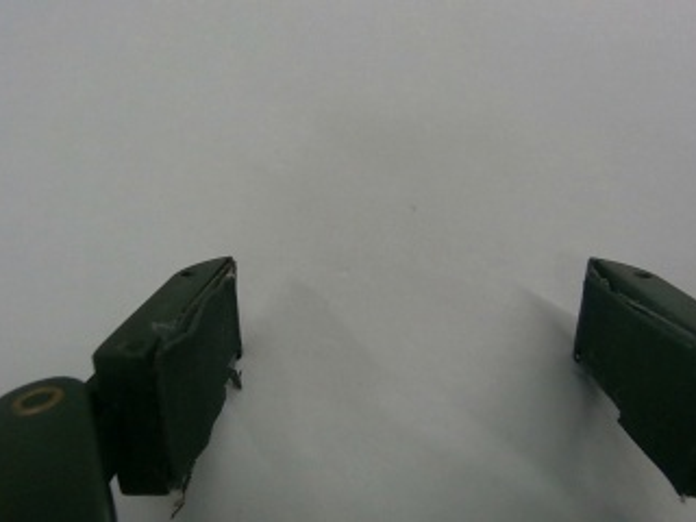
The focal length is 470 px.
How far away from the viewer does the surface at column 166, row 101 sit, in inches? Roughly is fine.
Roughly 6 inches.

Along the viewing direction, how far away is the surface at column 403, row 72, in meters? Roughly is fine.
Roughly 0.15 meters.

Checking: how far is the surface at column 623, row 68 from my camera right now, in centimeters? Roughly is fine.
Roughly 15 centimeters.

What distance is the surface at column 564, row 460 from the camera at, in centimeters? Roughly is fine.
Roughly 9 centimeters.

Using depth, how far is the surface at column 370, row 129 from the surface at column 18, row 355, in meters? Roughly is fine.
Roughly 0.10 meters.

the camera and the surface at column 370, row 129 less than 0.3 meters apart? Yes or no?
Yes.

